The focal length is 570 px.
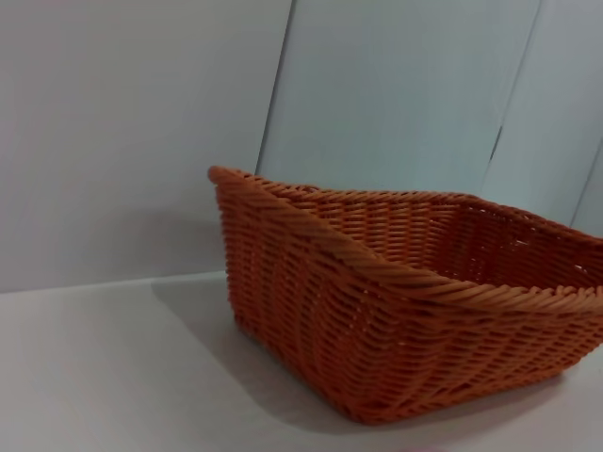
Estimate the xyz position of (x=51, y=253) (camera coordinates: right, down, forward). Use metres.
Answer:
(-0.157, 0.016, 0.373)

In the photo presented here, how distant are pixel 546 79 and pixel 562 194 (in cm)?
30.9

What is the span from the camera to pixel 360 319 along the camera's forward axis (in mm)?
292

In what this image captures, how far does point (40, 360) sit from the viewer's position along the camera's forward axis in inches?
12.15

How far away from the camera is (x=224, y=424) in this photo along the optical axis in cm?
29.6

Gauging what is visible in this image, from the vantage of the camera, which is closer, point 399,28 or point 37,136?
point 37,136

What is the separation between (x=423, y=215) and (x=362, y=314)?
0.275m

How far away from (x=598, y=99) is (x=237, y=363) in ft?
2.791

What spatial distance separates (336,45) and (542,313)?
271 mm

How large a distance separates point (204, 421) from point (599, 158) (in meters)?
1.013

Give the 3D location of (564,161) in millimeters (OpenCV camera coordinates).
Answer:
(446, -111, 958)

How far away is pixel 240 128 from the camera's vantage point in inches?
17.35

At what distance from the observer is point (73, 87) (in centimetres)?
34.1

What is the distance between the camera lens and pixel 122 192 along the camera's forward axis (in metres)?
0.392

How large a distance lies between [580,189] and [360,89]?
74.7 centimetres

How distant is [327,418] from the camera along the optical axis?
32.4cm

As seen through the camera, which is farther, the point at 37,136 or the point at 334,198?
the point at 334,198

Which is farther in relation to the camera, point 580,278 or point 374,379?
point 580,278

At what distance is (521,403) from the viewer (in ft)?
1.331

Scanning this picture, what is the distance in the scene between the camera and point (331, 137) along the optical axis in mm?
515

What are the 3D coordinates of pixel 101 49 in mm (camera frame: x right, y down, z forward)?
(-115, -106, 343)

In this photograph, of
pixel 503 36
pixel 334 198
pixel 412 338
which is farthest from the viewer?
pixel 503 36

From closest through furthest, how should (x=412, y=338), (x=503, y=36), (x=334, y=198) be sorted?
(x=412, y=338), (x=334, y=198), (x=503, y=36)
